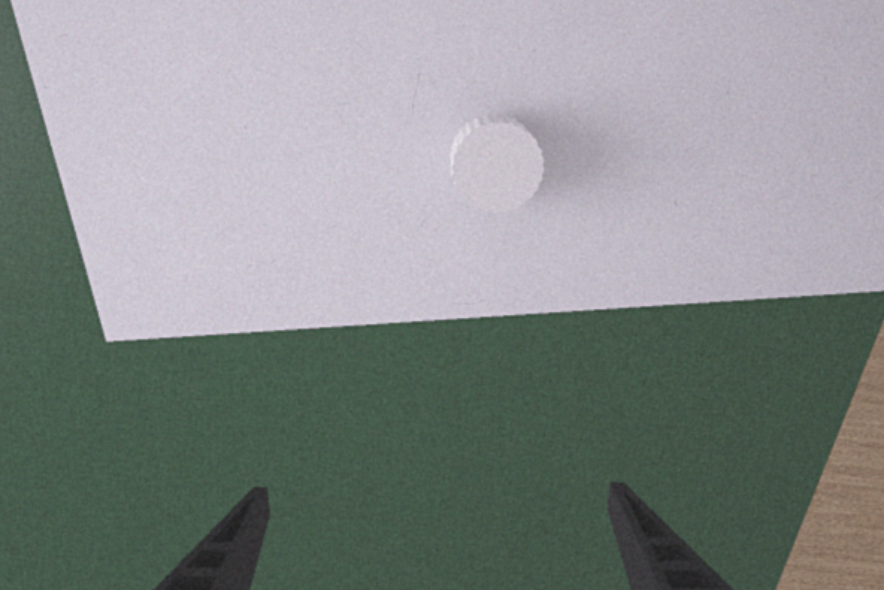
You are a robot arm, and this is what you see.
[request] The cap within 20 inches of the fingers' ends? True or false?
[reply] True
[request] The spot at pixel (414,401) within 5.2 inches of the fingers' ends? True or false?
[reply] False
[request] The spot at pixel (187,377) within 30 inches of the fingers' ends? True or false?
[reply] True
